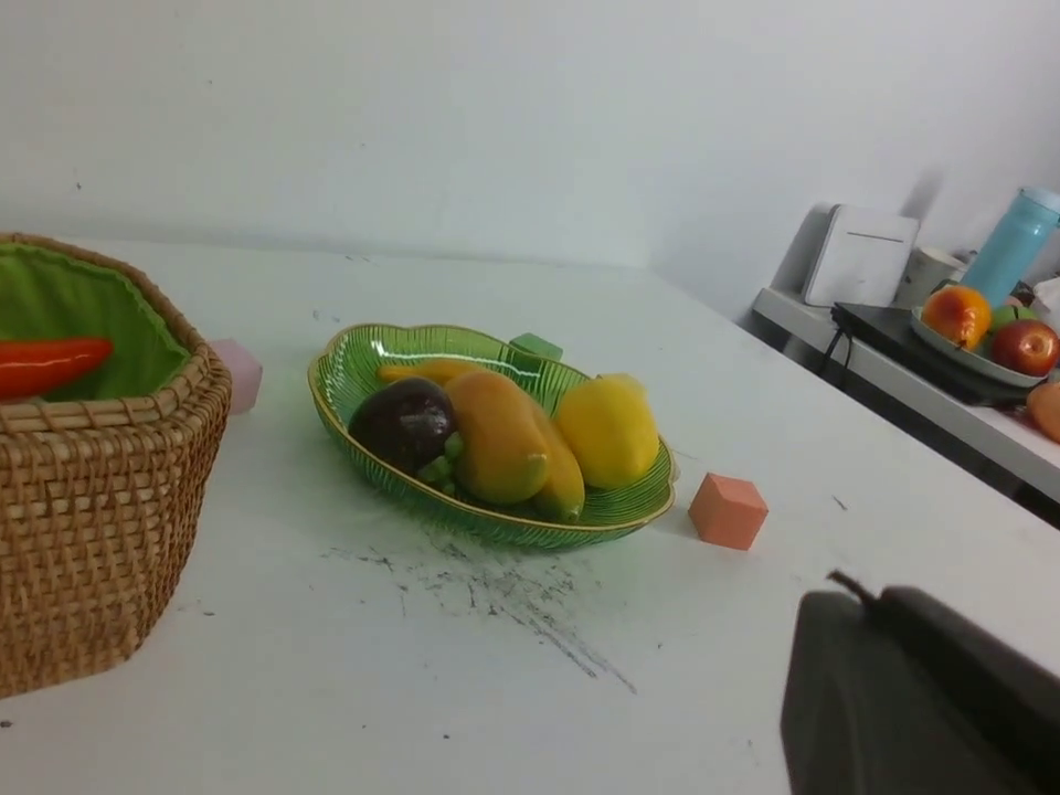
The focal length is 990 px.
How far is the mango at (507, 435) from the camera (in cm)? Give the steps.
True size ≈ 4.7 cm
Edges: (462, 441), (541, 432)
Size in pixels = √((541 - 462)² + (441 - 432)²) = 80 px
Distance from the camera = focal length × true size / size in pixels = 990 × 4.7 / 80 = 58.2 cm
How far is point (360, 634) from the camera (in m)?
0.473
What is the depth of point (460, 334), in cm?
74.7
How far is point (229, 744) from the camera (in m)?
0.390
